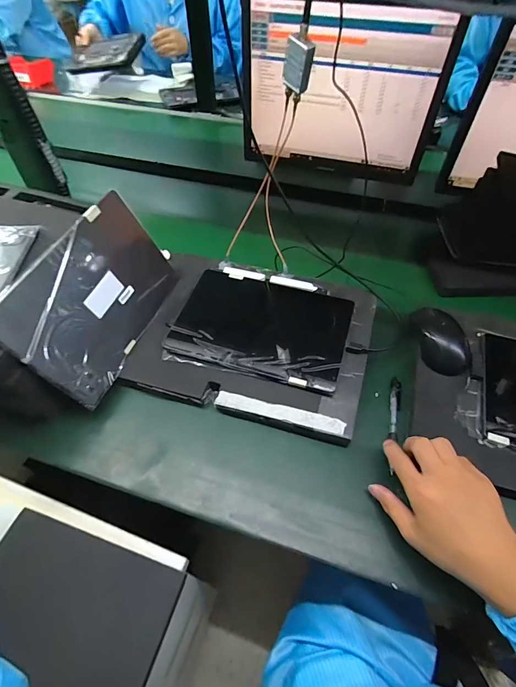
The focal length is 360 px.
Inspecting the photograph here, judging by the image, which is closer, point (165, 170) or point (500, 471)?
point (500, 471)

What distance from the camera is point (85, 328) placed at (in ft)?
1.552

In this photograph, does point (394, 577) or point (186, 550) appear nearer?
point (394, 577)

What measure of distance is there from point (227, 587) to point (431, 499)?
0.789 m

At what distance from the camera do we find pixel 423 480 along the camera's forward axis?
1.210 feet

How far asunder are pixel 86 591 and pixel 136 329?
35.2cm

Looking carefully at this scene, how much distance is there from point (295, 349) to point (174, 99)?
0.889 m

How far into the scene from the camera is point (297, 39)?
0.359m

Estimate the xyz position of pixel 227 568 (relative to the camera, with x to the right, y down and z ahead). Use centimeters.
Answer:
(-8.0, 58.7, 94.4)

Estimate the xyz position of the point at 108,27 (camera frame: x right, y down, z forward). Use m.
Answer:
(-0.549, -1.157, 1.324)

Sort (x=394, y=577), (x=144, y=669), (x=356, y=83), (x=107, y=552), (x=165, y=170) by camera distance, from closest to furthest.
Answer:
(x=394, y=577), (x=144, y=669), (x=107, y=552), (x=356, y=83), (x=165, y=170)

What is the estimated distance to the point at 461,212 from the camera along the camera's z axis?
0.735 meters

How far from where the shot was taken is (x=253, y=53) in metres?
0.652

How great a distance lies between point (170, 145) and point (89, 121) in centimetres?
23.9

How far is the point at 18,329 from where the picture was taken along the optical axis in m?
0.405

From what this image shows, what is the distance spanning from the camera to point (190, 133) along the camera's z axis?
1.124 metres

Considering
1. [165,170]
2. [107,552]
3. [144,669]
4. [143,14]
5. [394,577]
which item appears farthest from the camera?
[143,14]

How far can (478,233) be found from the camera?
0.710m

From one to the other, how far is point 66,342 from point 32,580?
12.23 inches

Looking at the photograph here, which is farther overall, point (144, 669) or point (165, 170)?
point (165, 170)

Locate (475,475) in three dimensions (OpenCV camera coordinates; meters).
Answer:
(0.222, 0.134, 0.369)

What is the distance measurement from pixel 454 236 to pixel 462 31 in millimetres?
344

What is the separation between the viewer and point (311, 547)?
40.4 centimetres
